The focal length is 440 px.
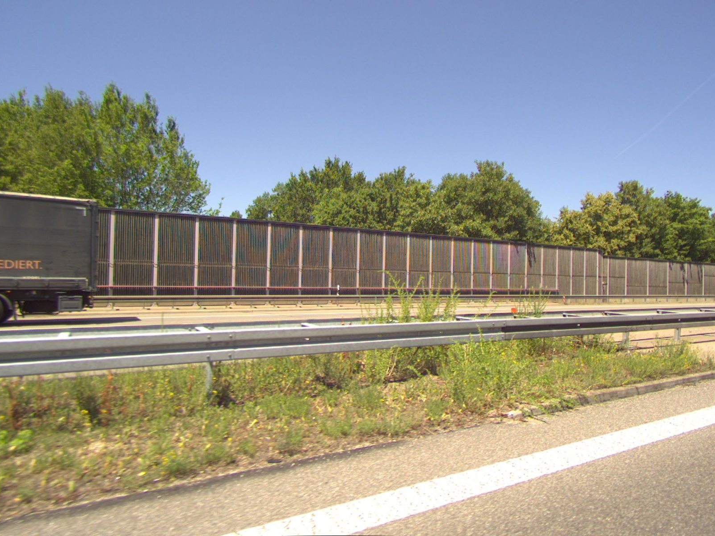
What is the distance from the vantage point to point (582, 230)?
4782 cm

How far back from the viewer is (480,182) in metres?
36.8

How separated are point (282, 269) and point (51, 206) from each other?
13.3 metres

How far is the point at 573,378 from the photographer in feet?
17.3

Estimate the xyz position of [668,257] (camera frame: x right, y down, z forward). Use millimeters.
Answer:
(34497, -1047, 50181)

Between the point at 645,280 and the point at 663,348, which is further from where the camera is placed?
the point at 645,280

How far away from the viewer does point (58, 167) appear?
21280 mm

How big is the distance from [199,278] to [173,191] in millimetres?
7428

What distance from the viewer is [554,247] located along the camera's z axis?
127ft

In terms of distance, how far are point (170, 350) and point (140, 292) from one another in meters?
12.6

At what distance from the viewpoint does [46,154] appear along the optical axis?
2081 cm

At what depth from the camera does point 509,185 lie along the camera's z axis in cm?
3795

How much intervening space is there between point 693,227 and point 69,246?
199 ft

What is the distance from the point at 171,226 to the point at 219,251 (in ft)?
8.85

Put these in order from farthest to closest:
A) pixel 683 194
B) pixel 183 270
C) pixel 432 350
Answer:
pixel 683 194 > pixel 183 270 > pixel 432 350

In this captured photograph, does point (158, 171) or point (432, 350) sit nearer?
point (432, 350)

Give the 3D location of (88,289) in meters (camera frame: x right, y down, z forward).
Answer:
(-9.02, 0.70, 14.44)

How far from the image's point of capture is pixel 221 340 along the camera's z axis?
4.51 meters

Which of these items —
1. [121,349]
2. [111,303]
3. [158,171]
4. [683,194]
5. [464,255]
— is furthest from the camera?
[683,194]

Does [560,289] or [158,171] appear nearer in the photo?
[158,171]

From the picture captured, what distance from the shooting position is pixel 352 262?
2811 centimetres

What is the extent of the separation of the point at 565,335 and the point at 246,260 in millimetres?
18939

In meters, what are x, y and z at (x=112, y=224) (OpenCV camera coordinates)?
(-8.26, -1.42, 14.54)
